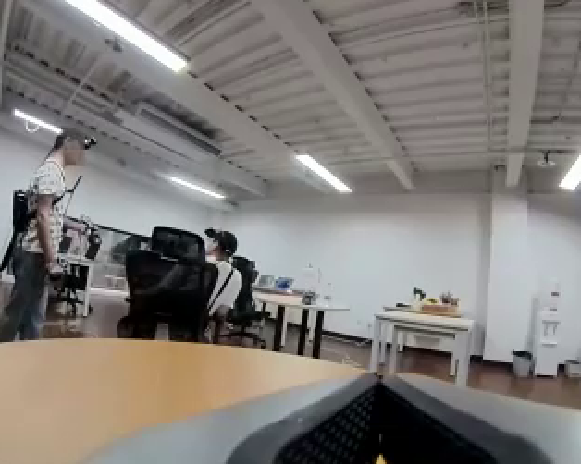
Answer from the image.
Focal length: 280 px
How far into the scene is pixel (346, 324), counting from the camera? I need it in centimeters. 416.5 centimeters or so.
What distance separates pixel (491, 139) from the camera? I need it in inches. 104.4 inches, roughly.
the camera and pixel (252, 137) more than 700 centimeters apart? Nope.
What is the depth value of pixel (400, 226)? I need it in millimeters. The camera is 3971 millimeters from pixel (400, 226).
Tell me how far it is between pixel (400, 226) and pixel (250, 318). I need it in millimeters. Roughly 2501 millimeters.
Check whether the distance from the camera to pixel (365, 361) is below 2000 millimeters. Nope.
